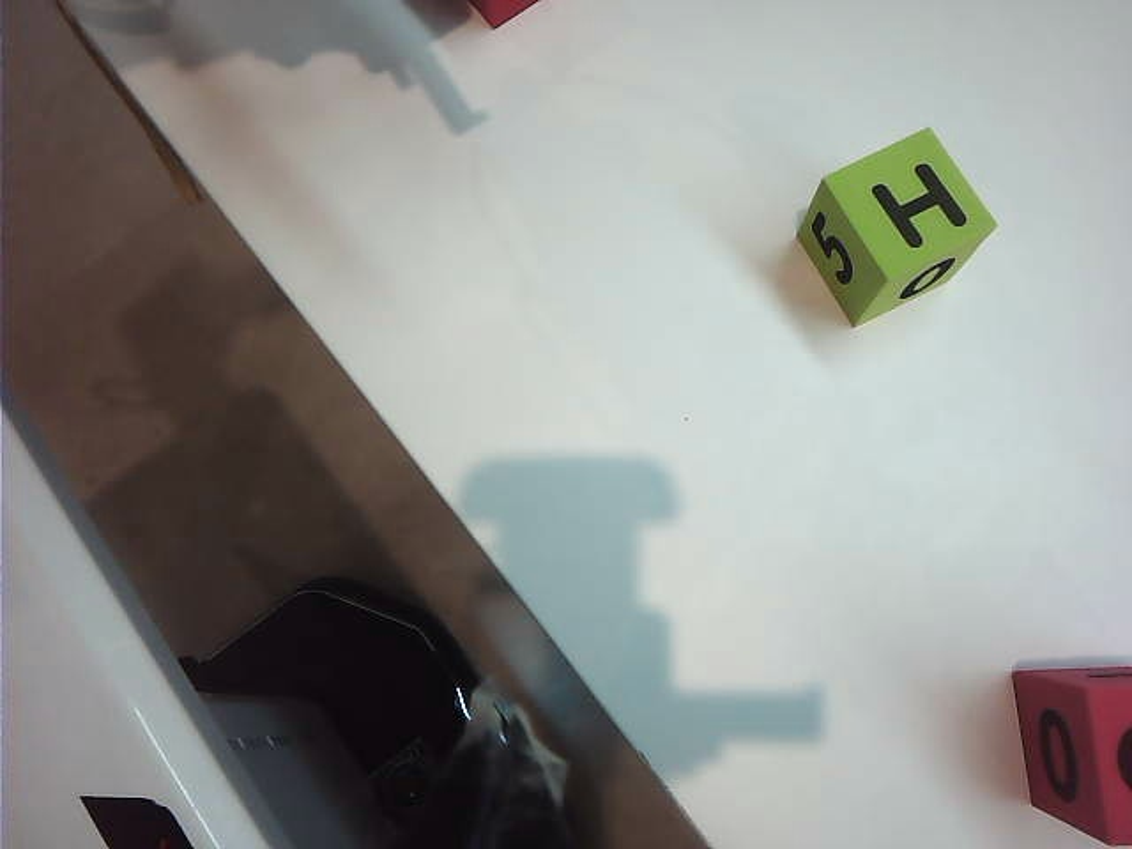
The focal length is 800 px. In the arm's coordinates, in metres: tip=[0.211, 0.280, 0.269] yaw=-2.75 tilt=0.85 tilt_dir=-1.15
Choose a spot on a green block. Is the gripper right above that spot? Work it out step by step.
Green block: at (897, 227)
Spot straight below the gripper: (579, 688)
Gap right in the picture ≈ 0.124 m
Gap up in the picture ≈ 0.178 m
Picture right, in the arm's axes = (cos(yaw), sin(yaw)) = (cos(-2.75), sin(-2.75)) = (-0.924, -0.382)
Picture up, in the arm's axes = (-sin(yaw), cos(yaw)) = (0.382, -0.924)
Move = gap right * picture right + gap up * picture up = 0.124 * (-0.924, -0.382) + 0.178 * (0.382, -0.924) = (-0.047, -0.212) m
Target = tip + move = (0.211, 0.280) + (-0.047, -0.212) = (0.164, 0.068) m
Distance to move = sqrt((-0.047)^2 + (-0.212)^2) = 0.217 m
Lined up (within 0.02 m)? 0.217 >= 0.02, so no
